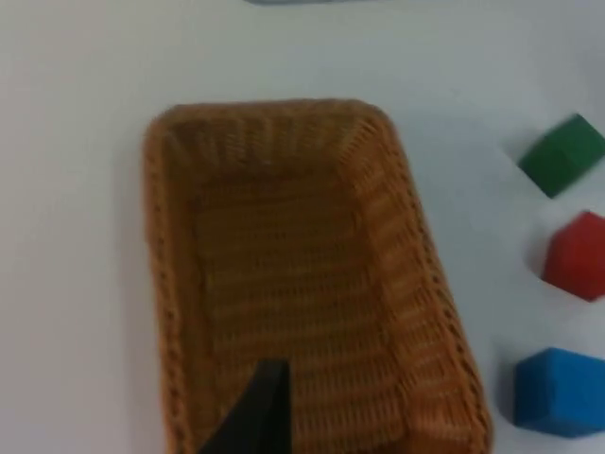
Seen from the camera, of pixel (39, 50) and pixel (161, 139) the further one is pixel (39, 50).
The estimated depth of pixel (114, 87) from the camera is 50.5 cm.
Looking through the camera, pixel (282, 305) is about 43.1 cm away.
From the viewpoint of this photo, pixel (240, 179) is 47.1 cm away.
Of pixel (207, 82) and pixel (33, 431), the one sitting further away is pixel (207, 82).
The 3D distance between pixel (207, 82) and pixel (33, 431) comes to 31.7 cm.
The direct distance between pixel (161, 139) and pixel (114, 87) works out to 12.9 cm.
